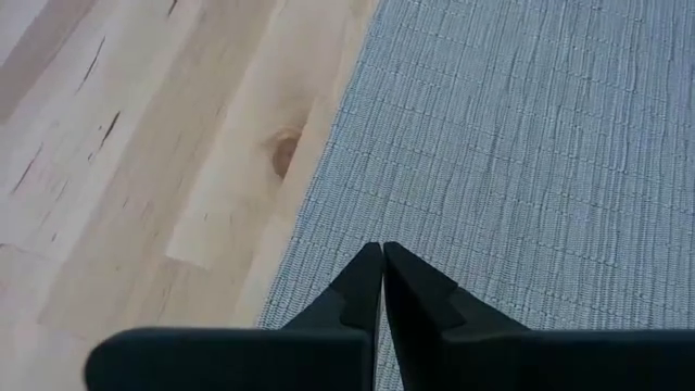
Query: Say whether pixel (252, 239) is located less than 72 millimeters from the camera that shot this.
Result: No.
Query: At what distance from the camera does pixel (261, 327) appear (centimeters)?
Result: 16.9 centimeters.
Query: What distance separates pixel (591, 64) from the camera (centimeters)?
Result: 22.0 centimeters.
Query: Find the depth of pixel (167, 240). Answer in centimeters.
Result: 17.8 centimeters.
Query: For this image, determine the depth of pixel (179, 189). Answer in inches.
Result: 7.3 inches.
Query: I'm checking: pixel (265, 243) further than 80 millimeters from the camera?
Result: Yes.
